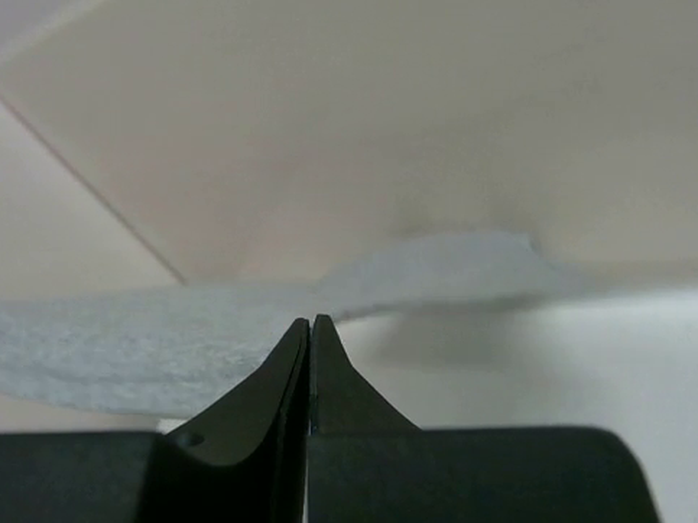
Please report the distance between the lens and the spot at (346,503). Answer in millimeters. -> 31 mm
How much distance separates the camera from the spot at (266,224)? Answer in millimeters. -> 829 mm
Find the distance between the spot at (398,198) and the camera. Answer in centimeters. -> 69.7 cm
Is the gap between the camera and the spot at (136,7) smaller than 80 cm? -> yes
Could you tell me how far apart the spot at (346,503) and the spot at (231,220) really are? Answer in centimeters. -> 84.0 cm
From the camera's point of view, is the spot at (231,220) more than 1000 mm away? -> no
